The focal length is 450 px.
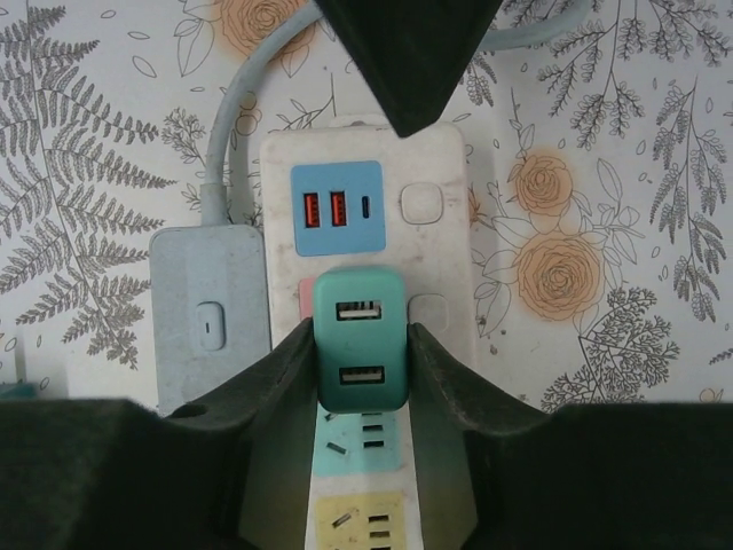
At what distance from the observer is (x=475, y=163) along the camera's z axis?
200 mm

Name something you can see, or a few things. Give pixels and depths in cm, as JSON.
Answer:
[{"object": "teal plug", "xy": [362, 340], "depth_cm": 12.3}, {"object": "white power strip", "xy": [367, 172], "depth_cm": 16.8}]

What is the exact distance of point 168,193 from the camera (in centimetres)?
19.5

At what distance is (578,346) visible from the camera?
0.205 meters

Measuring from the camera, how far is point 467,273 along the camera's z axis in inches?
6.74

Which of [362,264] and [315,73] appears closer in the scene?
[362,264]

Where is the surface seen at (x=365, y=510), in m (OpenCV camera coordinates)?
(-0.001, 0.091, 0.172)

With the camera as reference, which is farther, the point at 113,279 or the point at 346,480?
the point at 113,279

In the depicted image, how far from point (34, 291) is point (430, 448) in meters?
0.190

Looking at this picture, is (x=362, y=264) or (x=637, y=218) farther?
(x=637, y=218)

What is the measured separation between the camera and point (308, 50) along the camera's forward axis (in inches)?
7.71

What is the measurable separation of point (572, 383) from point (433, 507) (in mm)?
140

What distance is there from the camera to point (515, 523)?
5.0 centimetres

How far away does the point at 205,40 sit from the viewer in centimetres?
19.4

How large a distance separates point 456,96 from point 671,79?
100 mm

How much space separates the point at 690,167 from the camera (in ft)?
0.671

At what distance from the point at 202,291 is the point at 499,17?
174 millimetres

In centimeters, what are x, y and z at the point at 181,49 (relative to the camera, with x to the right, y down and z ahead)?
(-8.1, -9.7, 19.4)
